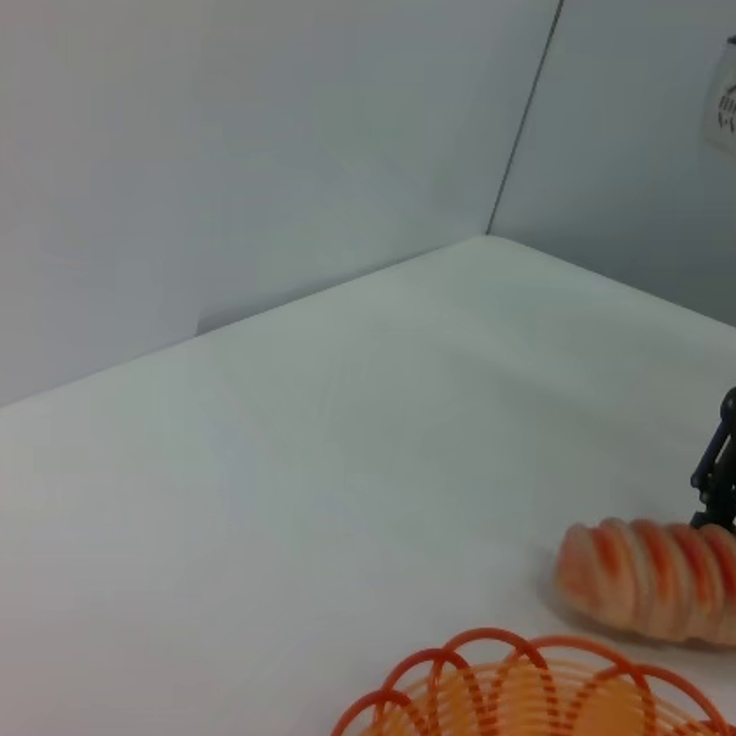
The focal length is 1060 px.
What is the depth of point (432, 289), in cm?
77.2
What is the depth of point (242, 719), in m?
0.369
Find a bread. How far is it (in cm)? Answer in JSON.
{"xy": [665, 576], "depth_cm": 42.1}
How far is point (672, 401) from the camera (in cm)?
67.8
